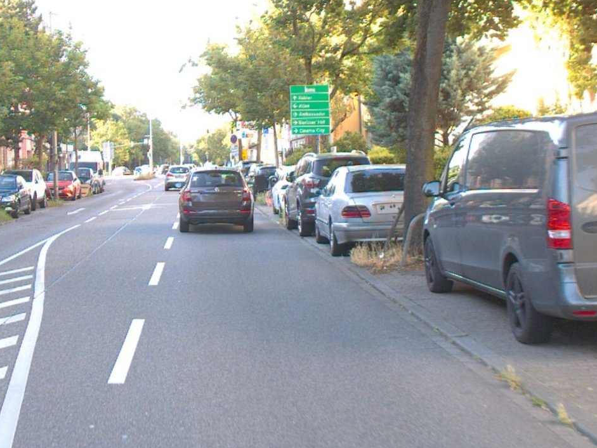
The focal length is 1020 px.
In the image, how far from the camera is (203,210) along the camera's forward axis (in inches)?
884

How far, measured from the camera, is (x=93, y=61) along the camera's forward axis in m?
46.1

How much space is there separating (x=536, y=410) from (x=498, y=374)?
1078 mm

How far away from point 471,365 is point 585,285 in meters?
1.03

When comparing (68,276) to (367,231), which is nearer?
(68,276)

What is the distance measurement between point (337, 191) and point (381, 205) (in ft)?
4.89

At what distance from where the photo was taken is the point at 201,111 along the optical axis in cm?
7344

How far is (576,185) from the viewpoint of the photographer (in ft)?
26.5

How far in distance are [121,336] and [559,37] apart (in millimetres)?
32548

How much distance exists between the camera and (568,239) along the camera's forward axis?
8.08 m

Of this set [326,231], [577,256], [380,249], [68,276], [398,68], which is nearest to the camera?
[577,256]

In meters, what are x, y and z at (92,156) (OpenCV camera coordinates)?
(-13.31, -4.13, 65.29)

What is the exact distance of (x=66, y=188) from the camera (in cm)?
5076

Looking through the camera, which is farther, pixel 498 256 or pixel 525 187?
pixel 498 256

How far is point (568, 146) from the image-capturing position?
26.6 ft

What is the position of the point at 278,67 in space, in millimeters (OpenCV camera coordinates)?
(-758, -5652, 38745)

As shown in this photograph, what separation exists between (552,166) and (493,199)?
146 centimetres

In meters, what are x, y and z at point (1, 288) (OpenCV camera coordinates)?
(-3.87, 0.81, 13.14)

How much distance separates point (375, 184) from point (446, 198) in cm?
473

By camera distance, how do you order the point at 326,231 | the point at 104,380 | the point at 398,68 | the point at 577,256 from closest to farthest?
the point at 104,380 → the point at 577,256 → the point at 326,231 → the point at 398,68

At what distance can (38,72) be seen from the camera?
43.7 meters

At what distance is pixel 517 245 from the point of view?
8.90 m

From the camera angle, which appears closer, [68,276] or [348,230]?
[68,276]
